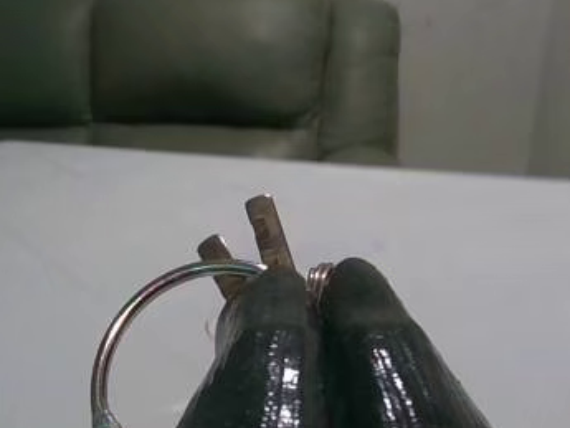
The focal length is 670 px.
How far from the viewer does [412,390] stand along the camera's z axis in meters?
0.067

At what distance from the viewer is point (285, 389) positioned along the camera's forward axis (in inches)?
2.58

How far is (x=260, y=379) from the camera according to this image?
6.6 cm

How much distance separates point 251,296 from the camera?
0.084 metres

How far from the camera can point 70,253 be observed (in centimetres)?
47.3

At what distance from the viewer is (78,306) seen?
15.44 inches

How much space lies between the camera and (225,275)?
12.1cm

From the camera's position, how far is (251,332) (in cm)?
7.1

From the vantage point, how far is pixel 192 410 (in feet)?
0.223
